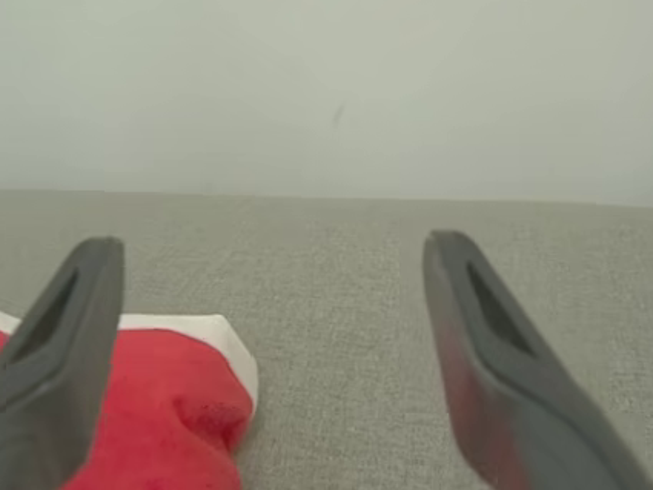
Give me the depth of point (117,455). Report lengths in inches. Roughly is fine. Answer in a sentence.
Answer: Point (117,455) lies at roughly 9 in from the camera.
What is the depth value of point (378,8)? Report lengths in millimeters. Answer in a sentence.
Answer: Looking through the camera, point (378,8) is about 557 mm away.
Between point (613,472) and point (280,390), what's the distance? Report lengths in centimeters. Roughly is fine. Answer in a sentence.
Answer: The straight-line distance between point (613,472) and point (280,390) is 23 cm.
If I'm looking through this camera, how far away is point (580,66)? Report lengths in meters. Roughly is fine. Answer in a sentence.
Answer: The distance between the lens and point (580,66) is 0.55 m.
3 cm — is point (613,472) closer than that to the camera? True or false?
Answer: False
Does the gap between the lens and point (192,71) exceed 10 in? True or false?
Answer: True
